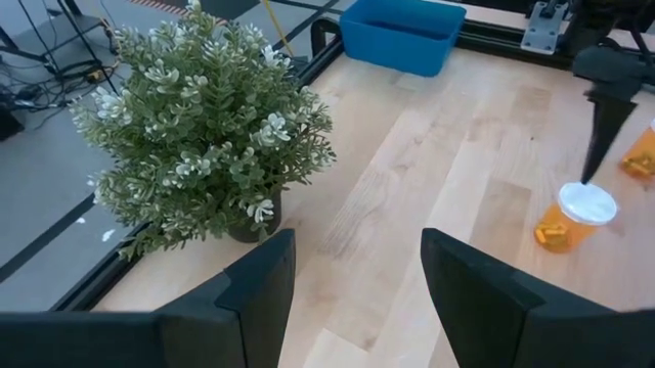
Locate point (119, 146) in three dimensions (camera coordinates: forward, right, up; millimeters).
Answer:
(218, -140, 27)

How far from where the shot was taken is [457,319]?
82mm

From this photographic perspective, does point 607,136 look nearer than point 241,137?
No

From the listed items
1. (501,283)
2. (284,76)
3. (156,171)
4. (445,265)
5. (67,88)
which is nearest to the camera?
(501,283)

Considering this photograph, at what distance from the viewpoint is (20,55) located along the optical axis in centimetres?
210.8

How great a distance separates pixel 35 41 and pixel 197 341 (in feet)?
10.06

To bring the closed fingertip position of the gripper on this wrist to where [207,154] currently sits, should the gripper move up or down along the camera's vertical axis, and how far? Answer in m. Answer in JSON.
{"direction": "up", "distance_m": 0.039}

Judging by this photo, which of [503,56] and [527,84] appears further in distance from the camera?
[503,56]

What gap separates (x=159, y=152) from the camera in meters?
0.21

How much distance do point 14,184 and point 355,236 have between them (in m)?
2.03

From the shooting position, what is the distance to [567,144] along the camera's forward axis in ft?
1.41

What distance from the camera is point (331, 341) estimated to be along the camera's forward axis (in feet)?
0.95

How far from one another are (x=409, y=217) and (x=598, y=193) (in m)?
0.17

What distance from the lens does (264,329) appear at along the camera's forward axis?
73 millimetres

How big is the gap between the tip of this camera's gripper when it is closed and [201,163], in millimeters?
126

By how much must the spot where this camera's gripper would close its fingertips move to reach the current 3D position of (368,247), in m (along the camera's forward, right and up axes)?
(0.239, 0.031, -0.045)

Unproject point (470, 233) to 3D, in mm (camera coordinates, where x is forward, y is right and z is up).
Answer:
(353, 150, -50)

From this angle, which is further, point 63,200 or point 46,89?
point 46,89

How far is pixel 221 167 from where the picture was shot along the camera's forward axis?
0.694 ft

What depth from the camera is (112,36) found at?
7.900ft

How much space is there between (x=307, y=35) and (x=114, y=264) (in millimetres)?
2333

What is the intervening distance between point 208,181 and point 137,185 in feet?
0.15

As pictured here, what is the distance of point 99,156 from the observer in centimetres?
171.1

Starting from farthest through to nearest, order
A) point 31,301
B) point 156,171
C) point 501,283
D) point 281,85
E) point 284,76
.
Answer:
point 31,301 → point 284,76 → point 281,85 → point 156,171 → point 501,283

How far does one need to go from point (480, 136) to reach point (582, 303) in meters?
0.43

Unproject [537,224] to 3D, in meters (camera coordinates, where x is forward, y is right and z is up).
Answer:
(0.348, 0.220, -0.040)

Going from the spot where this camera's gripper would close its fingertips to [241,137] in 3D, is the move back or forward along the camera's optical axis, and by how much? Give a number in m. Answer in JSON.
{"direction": "forward", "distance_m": 0.112}
